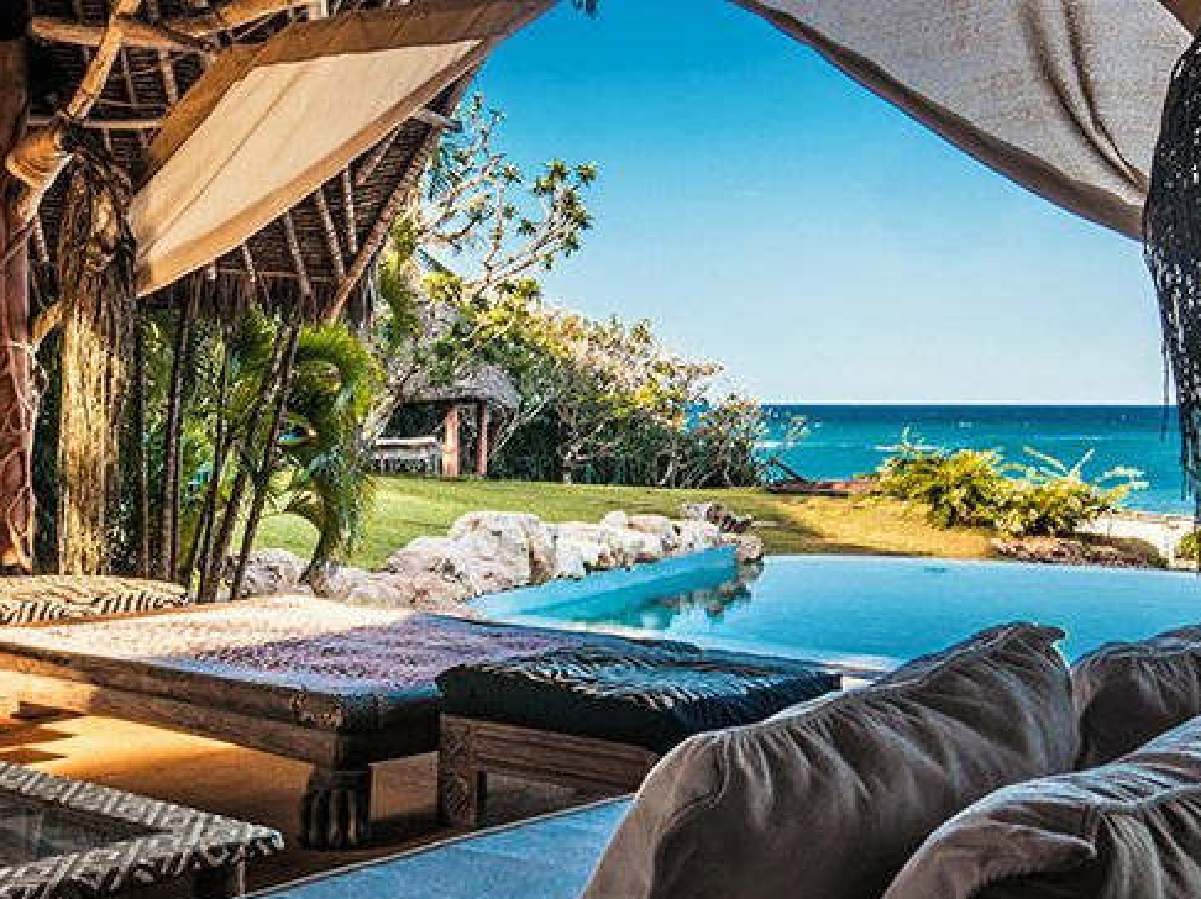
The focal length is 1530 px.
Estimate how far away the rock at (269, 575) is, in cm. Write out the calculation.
Edges: (238, 592), (309, 592)
True size ≈ 42.3 cm
Apparent size = 309 - 238 = 71 px
Depth = focal length * true size / apparent size = 1530 * 42.3 / 71 = 911.5 cm
